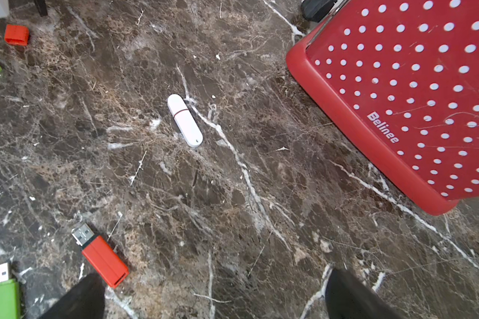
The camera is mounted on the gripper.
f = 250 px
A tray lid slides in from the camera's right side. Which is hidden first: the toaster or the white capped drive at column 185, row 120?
the toaster
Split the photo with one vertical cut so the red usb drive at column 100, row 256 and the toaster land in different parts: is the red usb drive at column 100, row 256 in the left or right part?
left
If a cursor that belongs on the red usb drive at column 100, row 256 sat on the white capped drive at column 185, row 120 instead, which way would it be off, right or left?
right
